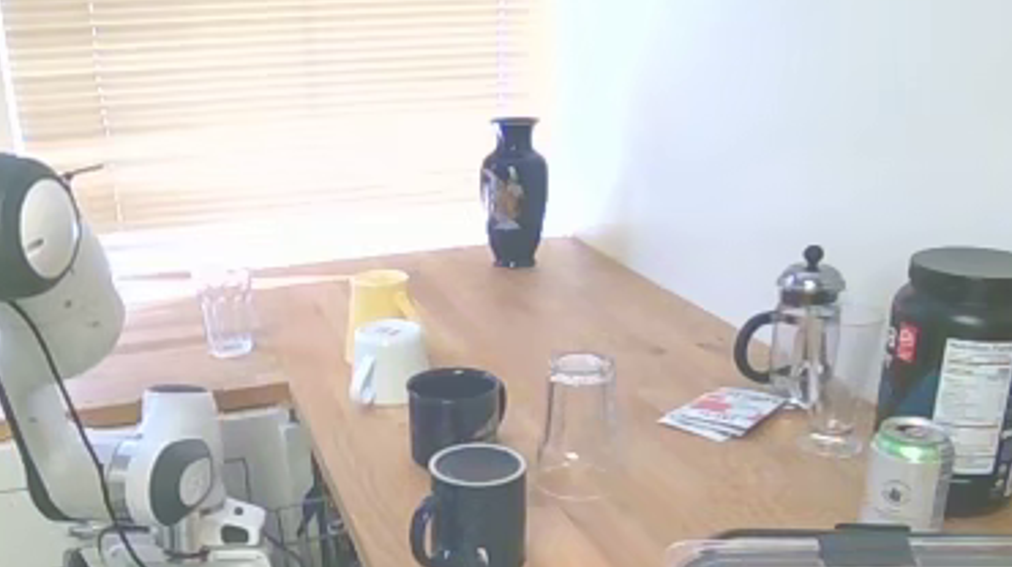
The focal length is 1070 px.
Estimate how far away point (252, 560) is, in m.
1.189
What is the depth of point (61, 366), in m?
0.919
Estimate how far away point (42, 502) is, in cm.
108.6
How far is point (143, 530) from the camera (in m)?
1.209
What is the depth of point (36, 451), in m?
1.053
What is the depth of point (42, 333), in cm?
88.5
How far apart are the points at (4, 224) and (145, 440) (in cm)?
39.9
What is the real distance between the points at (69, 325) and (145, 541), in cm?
38.0
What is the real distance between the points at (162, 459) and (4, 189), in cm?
40.0
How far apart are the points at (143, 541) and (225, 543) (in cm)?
9.9
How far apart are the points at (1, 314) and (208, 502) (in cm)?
35.0
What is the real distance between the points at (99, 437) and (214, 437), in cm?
13.0
